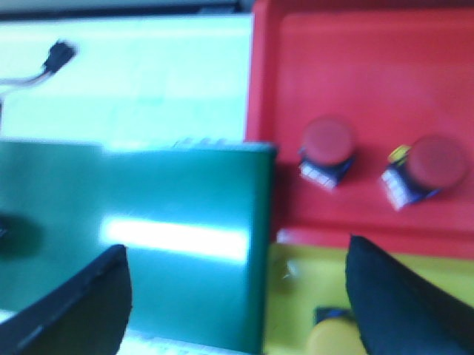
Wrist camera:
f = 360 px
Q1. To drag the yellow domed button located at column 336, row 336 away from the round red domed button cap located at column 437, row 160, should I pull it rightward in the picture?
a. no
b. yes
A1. a.

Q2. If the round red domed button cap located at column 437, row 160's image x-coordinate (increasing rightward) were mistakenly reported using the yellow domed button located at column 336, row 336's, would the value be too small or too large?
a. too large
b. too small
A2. b.

